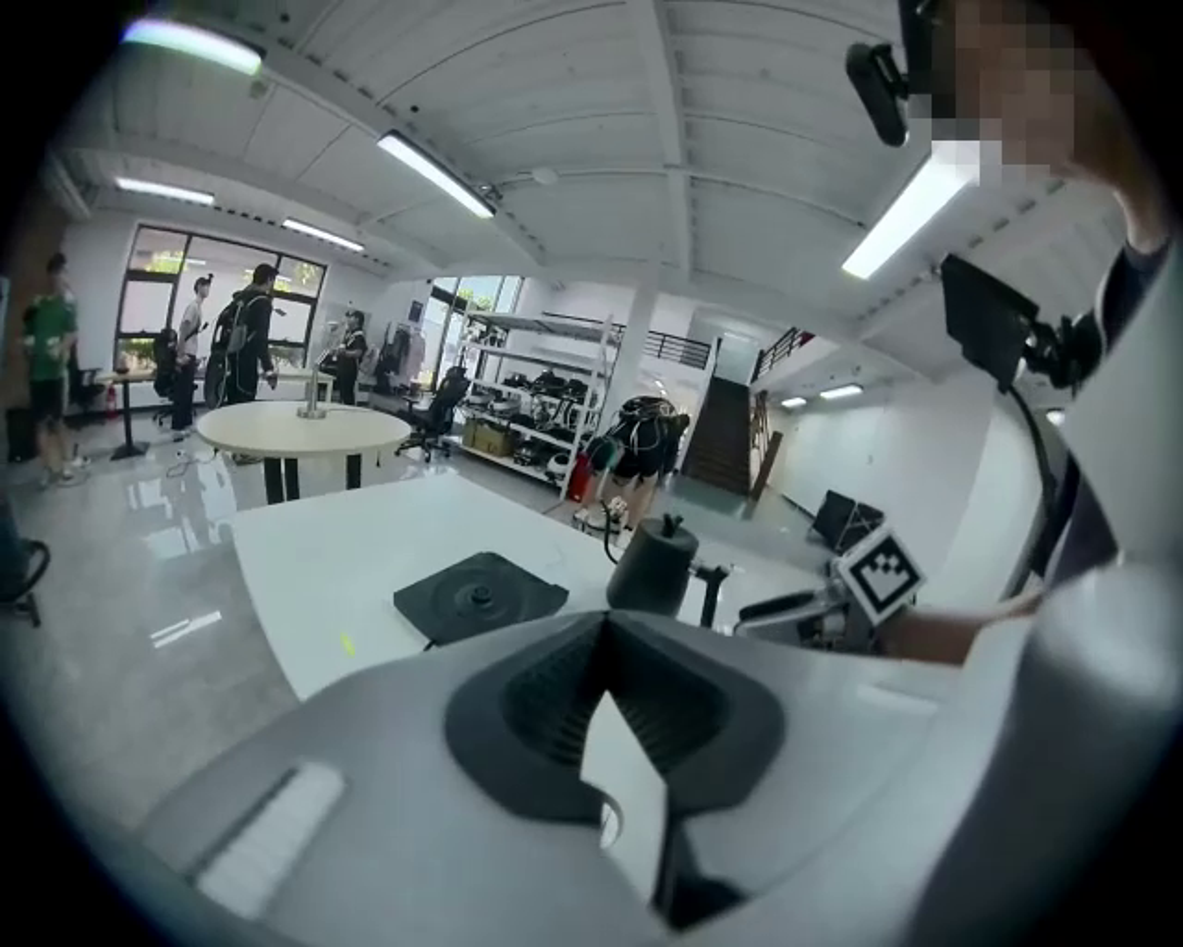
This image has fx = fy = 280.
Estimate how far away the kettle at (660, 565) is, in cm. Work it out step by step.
Actual size ≈ 10.9 cm
Edges: (623, 555), (690, 573)
Apparent size = √((690 - 623)² + (573 - 555)²) = 69 px
Distance from the camera = focal length · actual size / apparent size = 280 · 10.9 / 69 = 44.2 cm
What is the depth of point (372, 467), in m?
2.35
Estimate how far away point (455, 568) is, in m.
0.39
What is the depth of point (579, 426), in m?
2.78
